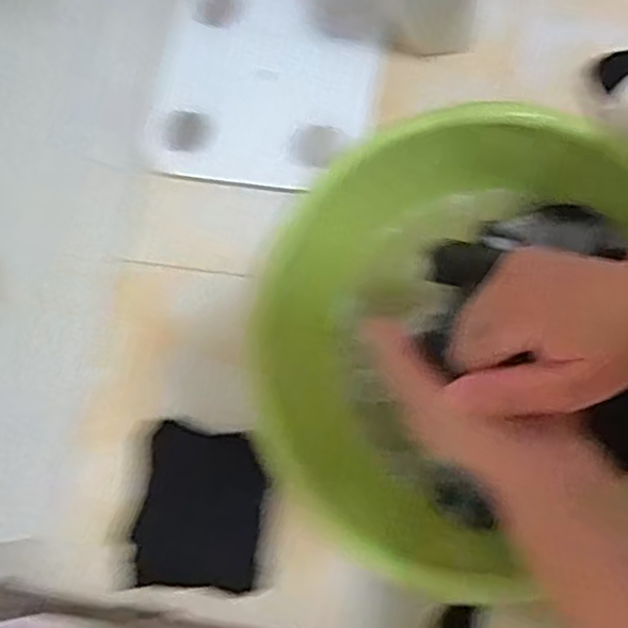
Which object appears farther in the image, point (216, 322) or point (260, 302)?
point (216, 322)

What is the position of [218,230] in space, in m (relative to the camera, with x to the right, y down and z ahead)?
(-0.113, -0.113, 0.895)

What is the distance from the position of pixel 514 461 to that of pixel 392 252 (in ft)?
1.660

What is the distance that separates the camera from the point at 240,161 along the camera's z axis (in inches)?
34.50

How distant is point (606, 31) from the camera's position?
0.815 meters

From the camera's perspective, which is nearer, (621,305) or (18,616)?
(621,305)

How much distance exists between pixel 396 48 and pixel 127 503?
2.089 ft

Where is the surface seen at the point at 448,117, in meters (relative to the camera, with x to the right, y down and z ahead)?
(0.139, -0.200, 0.652)

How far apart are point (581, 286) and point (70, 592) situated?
74.5cm

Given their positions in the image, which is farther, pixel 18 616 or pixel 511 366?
pixel 18 616

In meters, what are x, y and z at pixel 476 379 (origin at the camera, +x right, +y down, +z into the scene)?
(0.078, 0.029, 0.315)

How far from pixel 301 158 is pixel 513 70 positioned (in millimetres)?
298

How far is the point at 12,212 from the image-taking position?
867 mm

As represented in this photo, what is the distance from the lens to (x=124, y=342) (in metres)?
0.901

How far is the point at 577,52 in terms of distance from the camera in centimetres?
81.3

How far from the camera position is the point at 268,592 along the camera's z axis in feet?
2.648

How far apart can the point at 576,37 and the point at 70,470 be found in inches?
32.36

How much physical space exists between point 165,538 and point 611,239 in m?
0.610

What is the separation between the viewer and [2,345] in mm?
846

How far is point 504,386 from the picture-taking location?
0.312 meters

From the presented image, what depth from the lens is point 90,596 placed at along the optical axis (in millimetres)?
851

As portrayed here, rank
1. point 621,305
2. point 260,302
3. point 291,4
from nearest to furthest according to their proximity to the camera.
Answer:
point 621,305 < point 260,302 < point 291,4

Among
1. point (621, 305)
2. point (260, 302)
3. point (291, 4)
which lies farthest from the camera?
point (291, 4)
